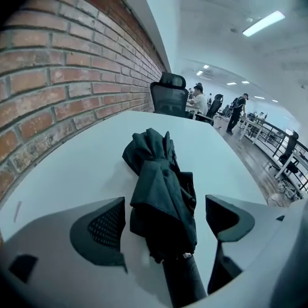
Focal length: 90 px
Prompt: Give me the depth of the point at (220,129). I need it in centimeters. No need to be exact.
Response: 276 centimeters

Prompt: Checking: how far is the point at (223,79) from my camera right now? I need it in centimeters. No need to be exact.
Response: 259 centimeters

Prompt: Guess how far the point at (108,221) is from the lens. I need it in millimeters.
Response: 71 millimeters

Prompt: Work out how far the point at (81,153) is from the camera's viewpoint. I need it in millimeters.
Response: 216 millimeters

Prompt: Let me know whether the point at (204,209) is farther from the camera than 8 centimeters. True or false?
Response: true

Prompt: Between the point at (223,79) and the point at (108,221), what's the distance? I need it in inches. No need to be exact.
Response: 202 inches

